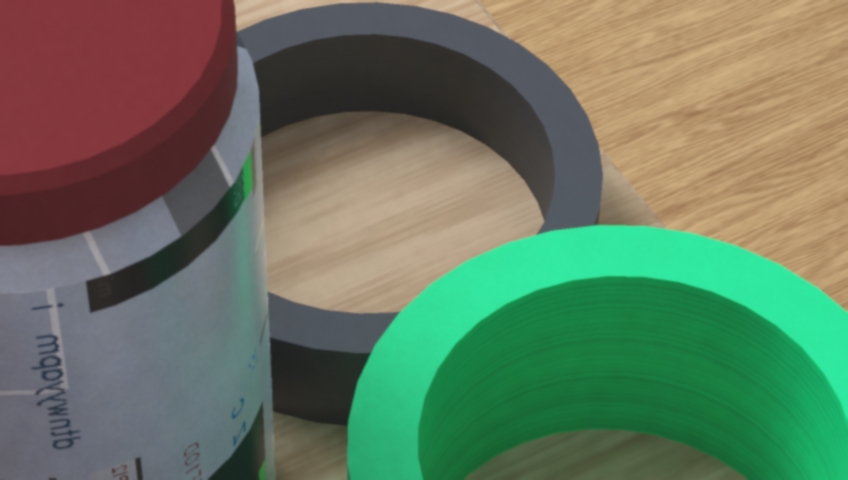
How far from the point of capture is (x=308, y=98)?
1.774 ft

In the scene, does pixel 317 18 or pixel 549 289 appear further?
pixel 317 18

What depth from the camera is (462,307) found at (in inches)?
17.75

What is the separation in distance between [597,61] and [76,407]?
1.470 meters

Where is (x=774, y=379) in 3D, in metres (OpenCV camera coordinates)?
(0.065, 0.026, 0.459)

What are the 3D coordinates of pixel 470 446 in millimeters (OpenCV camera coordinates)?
(9, 40, 478)

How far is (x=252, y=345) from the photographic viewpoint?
410 millimetres

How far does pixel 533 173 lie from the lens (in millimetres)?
528

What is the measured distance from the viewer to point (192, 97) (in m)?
0.358

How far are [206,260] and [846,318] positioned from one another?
133mm

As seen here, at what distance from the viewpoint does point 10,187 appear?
34.7 cm

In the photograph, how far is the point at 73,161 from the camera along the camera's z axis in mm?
349

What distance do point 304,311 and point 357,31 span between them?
7.7 centimetres

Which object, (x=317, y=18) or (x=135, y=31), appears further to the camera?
(x=317, y=18)

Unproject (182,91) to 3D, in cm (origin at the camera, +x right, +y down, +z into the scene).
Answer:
(-3.5, -2.1, 35.8)

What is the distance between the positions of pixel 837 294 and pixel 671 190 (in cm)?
14.2

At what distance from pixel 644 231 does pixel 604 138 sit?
1.325m

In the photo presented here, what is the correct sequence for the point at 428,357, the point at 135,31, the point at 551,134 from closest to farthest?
the point at 135,31, the point at 428,357, the point at 551,134

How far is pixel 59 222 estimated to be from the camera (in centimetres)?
35.4

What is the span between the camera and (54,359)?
0.372 m

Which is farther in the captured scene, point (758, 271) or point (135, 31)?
point (758, 271)

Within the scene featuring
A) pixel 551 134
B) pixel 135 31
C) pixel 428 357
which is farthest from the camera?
pixel 551 134

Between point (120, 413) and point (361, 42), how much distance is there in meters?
0.163
